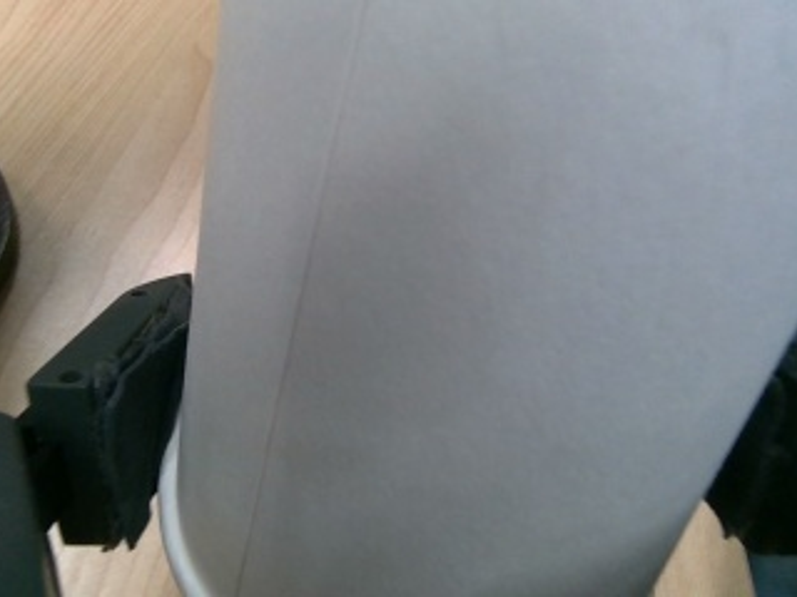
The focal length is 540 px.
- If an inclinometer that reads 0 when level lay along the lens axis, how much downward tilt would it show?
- Roughly 52 degrees
